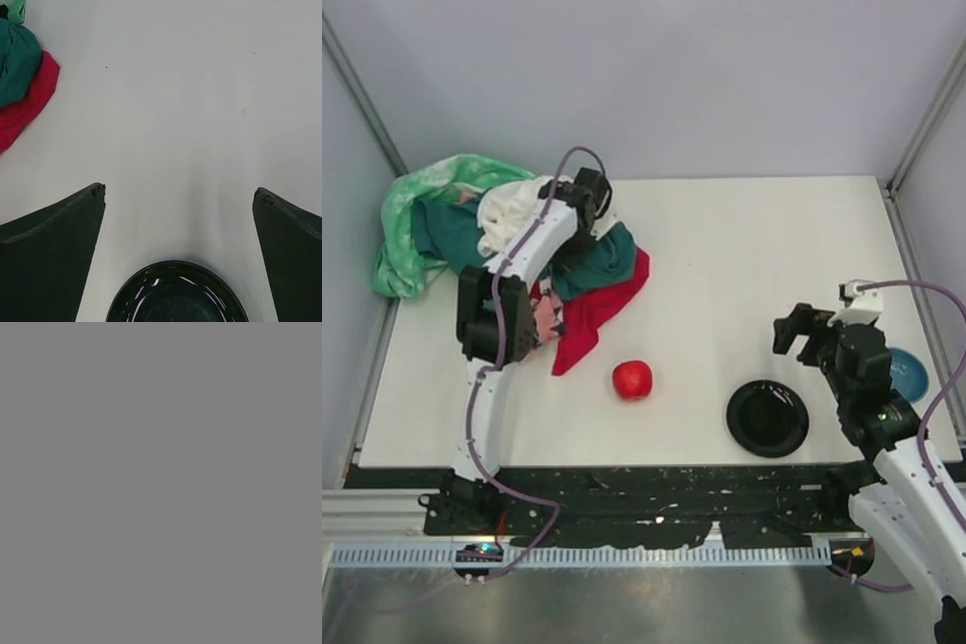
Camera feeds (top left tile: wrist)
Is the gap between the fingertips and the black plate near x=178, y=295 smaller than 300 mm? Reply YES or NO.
YES

